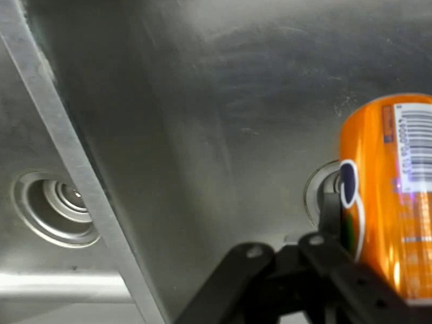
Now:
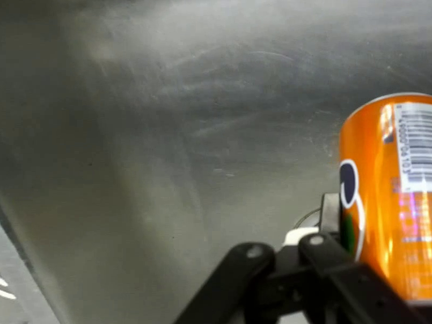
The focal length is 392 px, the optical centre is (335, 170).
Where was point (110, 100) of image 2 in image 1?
[159, 68]
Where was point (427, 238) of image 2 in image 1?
moved
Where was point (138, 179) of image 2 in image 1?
[179, 136]
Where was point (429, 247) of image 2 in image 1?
moved
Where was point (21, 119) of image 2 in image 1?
[100, 80]
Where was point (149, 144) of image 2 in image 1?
[189, 106]
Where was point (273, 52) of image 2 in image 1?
[294, 28]
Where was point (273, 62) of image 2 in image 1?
[293, 36]
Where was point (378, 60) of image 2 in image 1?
[380, 34]
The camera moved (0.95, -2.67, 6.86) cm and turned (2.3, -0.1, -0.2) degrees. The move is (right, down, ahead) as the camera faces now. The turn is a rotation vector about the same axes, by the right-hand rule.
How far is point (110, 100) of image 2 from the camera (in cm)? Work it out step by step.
Match in image 1: (159, 68)
Lens distortion: small
With the camera's turn undone = (159, 68) rotated by (-2.3, 0.1, 0.2) degrees = (162, 84)
Parallax in x = 162 − 110 = 52 px
Pixels from centre = 162 − 335 = -173 px
Depth = (focal length × move right − pixels from centre × move ahead) ÷ parallax = (392 × 0.95 − (-173) × 6.86) ÷ 52 = (372.4 − (-1186.78)) ÷ 52 = 1559.18 ÷ 52 = 30.0 cm
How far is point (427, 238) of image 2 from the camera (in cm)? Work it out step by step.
Match in image 1: it moved, so can't triangulate
Depth by eye ≈ 12.8 cm
